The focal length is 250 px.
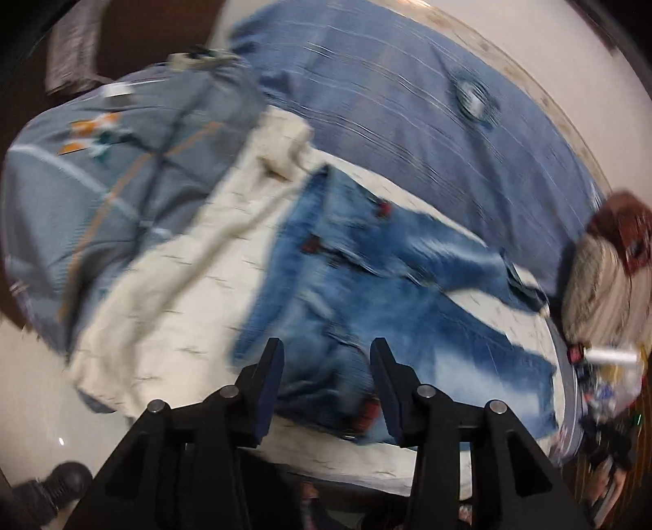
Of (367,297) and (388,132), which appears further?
(388,132)

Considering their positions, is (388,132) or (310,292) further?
(388,132)

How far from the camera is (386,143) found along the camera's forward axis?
1.484ft

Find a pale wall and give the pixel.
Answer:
(550, 45)

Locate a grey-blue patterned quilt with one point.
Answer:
(121, 170)

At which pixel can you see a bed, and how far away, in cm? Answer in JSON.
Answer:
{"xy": [407, 122], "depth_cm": 42.1}

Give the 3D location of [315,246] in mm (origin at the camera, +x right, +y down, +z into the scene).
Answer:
(-11, -40, 295)

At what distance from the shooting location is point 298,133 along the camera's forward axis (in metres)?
0.35

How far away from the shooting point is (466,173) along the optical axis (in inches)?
17.59

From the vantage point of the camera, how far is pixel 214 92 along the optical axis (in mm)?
310

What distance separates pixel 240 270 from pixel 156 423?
0.23 m

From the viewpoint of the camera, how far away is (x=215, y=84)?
1.033ft

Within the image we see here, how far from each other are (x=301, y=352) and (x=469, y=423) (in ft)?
0.53

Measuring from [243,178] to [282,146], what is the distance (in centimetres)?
8.4

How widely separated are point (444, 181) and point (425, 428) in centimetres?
53.3

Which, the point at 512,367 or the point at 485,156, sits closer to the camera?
the point at 512,367

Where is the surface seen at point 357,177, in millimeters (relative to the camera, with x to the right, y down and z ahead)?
(65, -203, 461)

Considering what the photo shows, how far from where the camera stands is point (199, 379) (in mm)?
201

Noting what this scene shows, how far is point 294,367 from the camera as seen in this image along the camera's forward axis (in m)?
0.20

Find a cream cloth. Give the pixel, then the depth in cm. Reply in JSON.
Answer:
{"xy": [172, 277], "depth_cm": 22.5}

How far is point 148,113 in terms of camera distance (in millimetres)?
215
